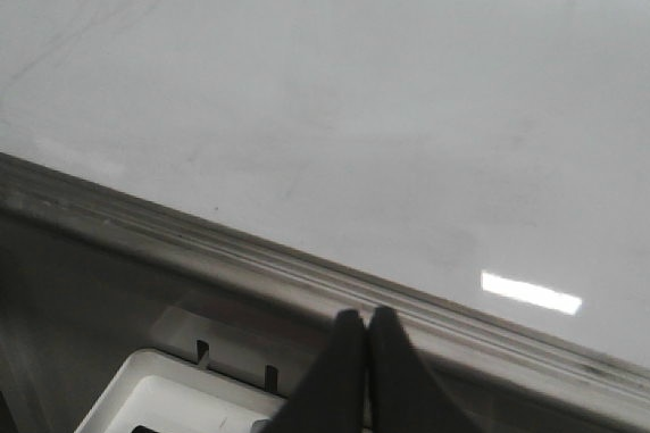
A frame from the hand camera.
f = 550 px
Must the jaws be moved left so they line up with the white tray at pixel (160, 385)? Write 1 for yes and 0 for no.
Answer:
1
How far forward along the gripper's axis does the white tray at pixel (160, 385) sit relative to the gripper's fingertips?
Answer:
6.2 in
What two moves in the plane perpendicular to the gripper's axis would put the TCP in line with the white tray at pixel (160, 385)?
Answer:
4.5 in left, 5.4 in down
